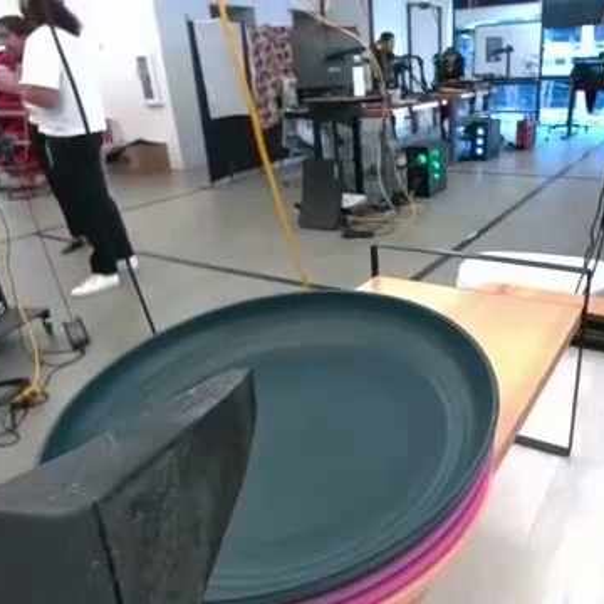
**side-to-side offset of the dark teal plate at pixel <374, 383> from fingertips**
1.6 centimeters to the left.

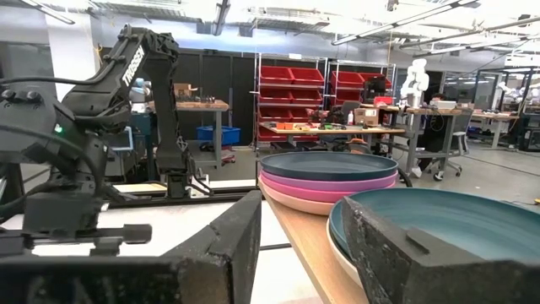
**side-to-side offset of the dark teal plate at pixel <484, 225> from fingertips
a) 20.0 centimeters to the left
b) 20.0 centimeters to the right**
b)

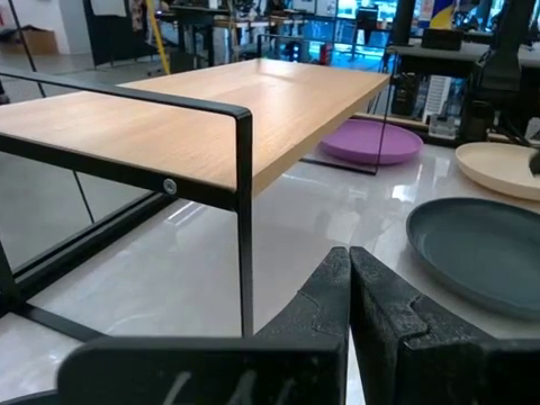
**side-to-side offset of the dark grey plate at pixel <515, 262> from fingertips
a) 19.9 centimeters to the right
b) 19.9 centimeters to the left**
a)

